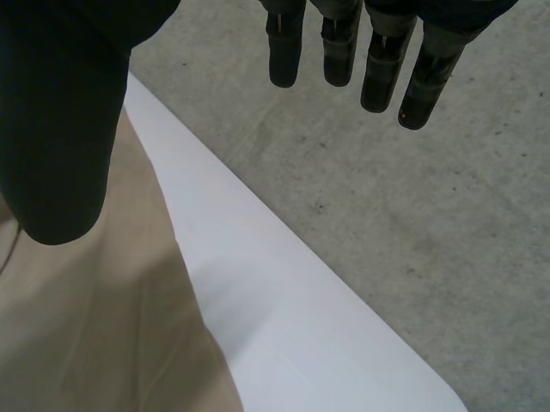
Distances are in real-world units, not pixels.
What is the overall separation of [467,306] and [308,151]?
15.69 inches

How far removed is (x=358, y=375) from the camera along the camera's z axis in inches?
18.34

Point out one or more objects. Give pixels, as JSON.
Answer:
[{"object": "shorts", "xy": [87, 326]}]

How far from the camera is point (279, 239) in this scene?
0.622 m

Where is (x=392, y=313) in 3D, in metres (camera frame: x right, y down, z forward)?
(0.228, 0.210, 0.641)

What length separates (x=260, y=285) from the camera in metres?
0.469

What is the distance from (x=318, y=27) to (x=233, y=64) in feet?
0.599

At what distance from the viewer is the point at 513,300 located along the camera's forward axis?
0.563 m

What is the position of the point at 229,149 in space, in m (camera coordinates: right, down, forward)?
(-0.091, -0.113, 0.718)

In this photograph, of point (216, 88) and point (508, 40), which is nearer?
point (508, 40)

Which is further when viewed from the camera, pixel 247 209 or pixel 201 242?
pixel 247 209

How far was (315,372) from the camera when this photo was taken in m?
0.412

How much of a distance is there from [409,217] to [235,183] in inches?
13.10

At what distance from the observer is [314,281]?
0.585m

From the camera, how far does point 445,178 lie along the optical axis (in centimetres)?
57.4

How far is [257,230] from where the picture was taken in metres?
0.587

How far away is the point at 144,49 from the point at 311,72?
39.6cm
